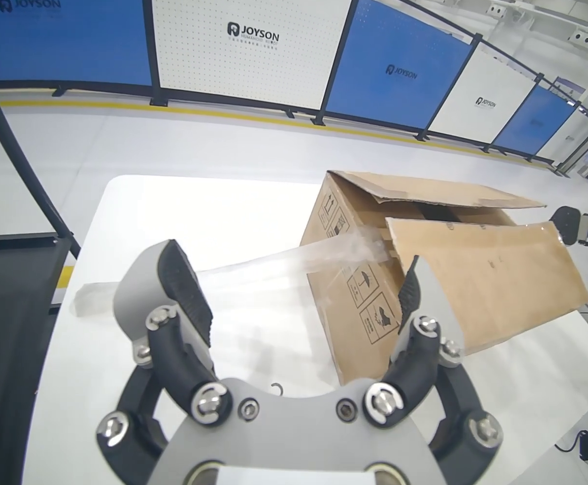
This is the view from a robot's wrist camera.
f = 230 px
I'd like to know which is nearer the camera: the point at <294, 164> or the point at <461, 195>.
point at <461, 195>
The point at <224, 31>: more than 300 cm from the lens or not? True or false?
false
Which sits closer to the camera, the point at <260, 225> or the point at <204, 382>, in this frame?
point at <204, 382>
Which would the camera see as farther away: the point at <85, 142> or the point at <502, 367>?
point at <85, 142>
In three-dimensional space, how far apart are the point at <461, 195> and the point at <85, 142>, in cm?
202.3
